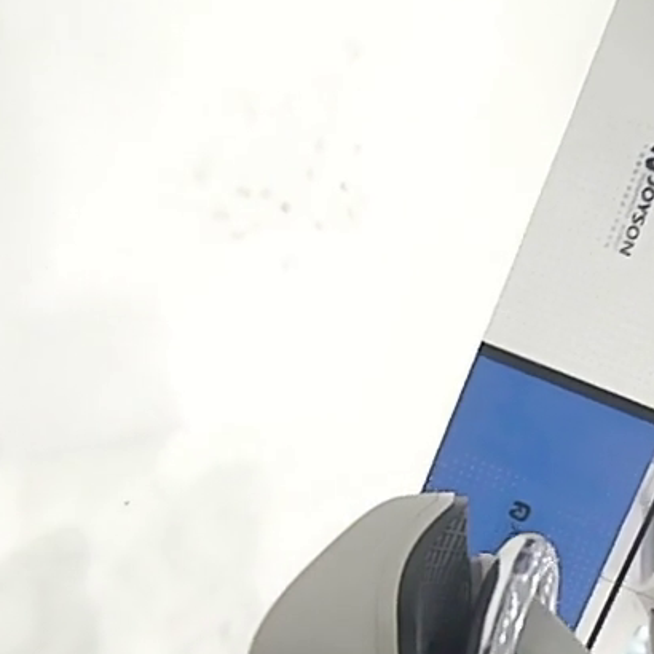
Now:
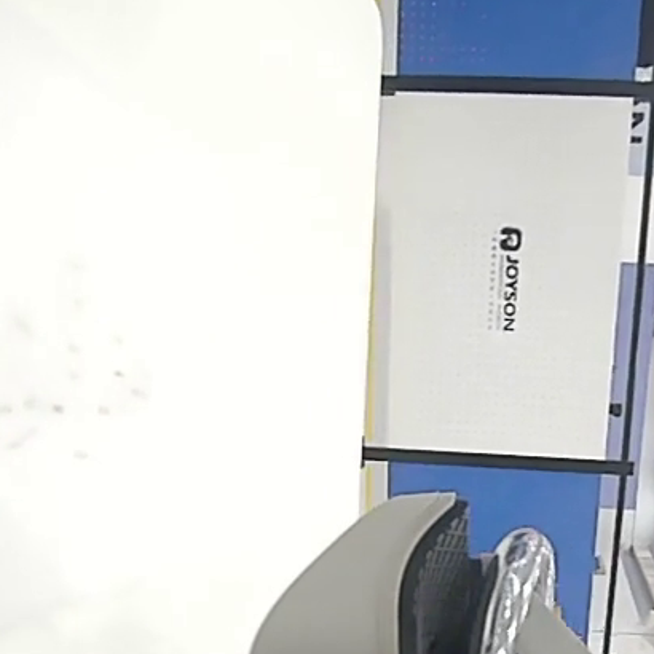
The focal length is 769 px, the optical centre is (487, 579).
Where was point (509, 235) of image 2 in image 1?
out of view
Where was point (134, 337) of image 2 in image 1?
[366, 151]
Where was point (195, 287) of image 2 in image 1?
[429, 116]
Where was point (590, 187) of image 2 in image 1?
out of view
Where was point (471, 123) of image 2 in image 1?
out of view
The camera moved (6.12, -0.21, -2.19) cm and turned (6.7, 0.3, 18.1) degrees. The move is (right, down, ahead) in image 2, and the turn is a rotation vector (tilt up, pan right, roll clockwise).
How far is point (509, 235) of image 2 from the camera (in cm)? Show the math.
Same point in image 1: out of view, so can't triangulate
Estimated depth ≈ 291.4 cm
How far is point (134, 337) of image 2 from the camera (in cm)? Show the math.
Same point in image 1: (366, 151)
Lens distortion: too large to triangulate
Estimated depth ≈ 32.5 cm
